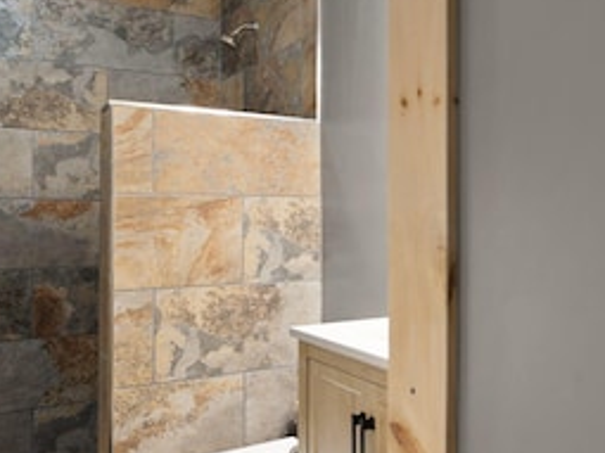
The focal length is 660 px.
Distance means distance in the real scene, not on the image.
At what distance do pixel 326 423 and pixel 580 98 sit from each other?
3.48 ft

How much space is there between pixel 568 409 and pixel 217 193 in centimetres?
190

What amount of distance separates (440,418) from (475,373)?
83mm

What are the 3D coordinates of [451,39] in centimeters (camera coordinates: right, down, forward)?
(20, -24, 84)

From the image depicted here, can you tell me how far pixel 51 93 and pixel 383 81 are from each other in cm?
171

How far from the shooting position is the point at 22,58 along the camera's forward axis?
123 inches

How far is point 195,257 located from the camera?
2430 millimetres

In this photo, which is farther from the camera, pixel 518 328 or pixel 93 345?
pixel 93 345

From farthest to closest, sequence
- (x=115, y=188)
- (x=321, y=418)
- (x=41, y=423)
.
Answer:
(x=41, y=423) > (x=115, y=188) > (x=321, y=418)

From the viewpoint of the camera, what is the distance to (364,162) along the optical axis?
2.34m

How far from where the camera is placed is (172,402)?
2.40 m

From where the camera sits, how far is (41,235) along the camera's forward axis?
3.15 meters

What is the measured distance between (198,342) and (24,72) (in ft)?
5.13

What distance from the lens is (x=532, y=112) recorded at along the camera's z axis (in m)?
0.73

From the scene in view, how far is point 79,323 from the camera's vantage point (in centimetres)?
319

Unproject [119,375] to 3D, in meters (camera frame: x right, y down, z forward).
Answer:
(-0.61, 0.51, 2.34)

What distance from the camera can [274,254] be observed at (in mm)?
2568

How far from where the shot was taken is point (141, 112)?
2.34 metres

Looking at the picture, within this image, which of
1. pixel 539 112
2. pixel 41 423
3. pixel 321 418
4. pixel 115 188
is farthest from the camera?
pixel 41 423

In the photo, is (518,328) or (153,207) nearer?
(518,328)

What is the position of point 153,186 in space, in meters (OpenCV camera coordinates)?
(-0.50, -0.14, 2.36)

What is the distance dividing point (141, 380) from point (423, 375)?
1.67 metres

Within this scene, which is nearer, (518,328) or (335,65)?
(518,328)
